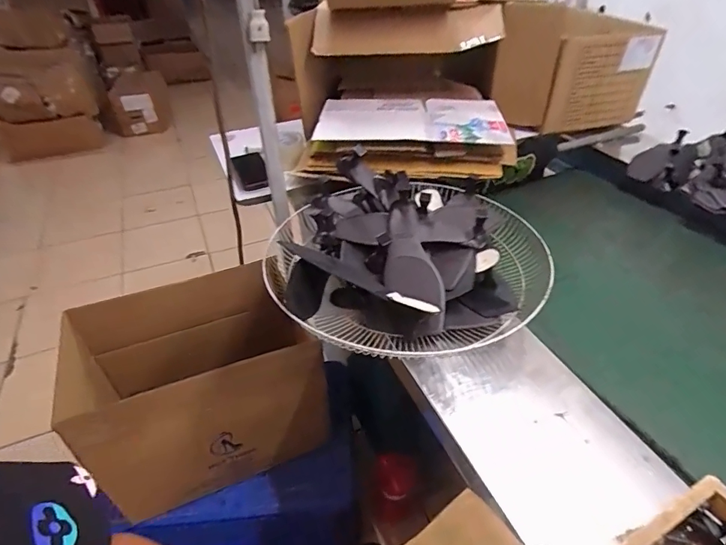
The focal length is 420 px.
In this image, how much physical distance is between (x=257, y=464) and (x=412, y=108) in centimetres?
89.3

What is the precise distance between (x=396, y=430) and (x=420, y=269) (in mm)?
500

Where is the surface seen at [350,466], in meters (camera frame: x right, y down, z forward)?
(-0.029, 0.441, 0.955)

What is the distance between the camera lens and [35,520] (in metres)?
0.284

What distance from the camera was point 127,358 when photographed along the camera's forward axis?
0.967 meters

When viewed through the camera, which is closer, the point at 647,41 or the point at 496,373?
the point at 496,373

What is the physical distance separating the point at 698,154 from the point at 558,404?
0.849 metres

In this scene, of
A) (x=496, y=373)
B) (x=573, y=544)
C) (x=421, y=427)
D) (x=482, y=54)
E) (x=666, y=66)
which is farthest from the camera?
(x=666, y=66)

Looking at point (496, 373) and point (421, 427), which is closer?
point (496, 373)

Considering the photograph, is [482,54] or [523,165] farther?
[482,54]

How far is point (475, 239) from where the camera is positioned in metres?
0.655

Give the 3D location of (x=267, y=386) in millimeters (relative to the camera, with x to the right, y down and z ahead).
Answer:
(-183, 217, 803)

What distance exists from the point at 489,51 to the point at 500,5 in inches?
9.31

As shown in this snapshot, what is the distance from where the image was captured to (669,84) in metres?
1.772

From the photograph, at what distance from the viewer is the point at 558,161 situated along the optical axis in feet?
3.804

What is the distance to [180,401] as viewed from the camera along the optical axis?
74.3cm

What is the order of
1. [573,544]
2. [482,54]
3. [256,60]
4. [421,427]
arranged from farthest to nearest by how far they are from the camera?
[482,54] → [421,427] → [256,60] → [573,544]

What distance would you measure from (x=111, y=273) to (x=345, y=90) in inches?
61.24

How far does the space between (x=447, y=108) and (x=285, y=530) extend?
101.8 centimetres

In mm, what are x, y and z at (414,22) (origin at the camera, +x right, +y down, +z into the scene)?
(124, -602, 1014)

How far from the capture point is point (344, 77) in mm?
1145

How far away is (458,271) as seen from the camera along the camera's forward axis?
0.624 m

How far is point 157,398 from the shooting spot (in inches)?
28.24
